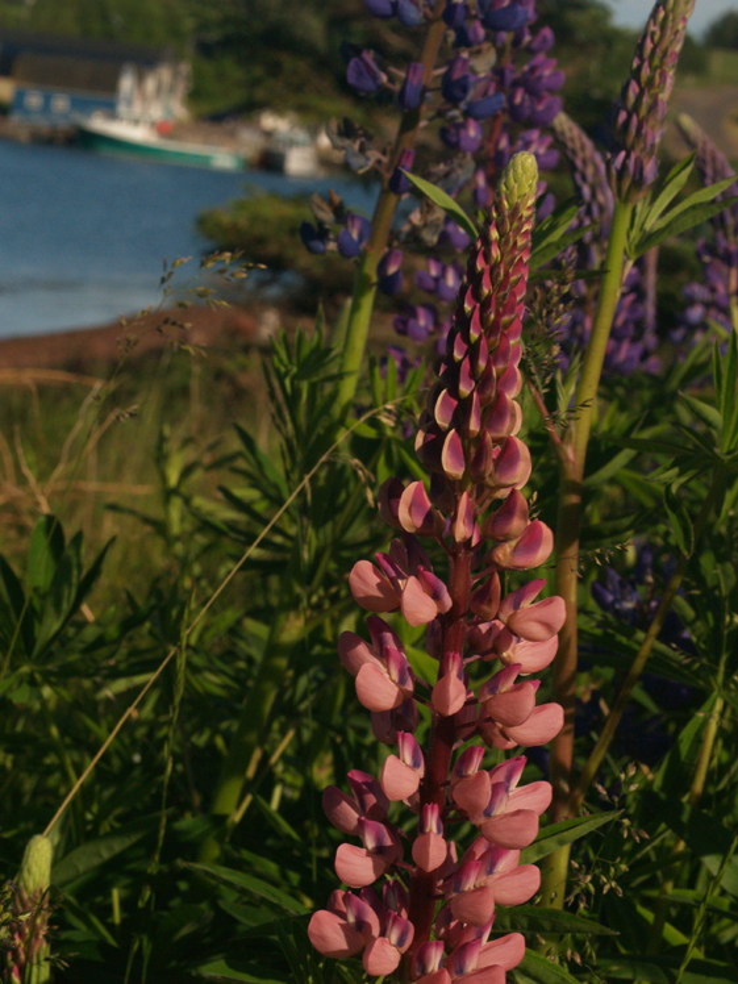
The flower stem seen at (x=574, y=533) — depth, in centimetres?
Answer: 64.0 cm.
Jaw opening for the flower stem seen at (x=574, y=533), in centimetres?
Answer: 0.9 cm.
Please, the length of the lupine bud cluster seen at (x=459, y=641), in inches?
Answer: 11.5 in.
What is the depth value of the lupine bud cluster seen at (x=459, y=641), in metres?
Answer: 0.514 m.
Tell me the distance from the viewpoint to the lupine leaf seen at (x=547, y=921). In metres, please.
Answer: 0.543 m.
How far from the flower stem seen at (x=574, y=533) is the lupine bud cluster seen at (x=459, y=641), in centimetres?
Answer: 14.3 cm.
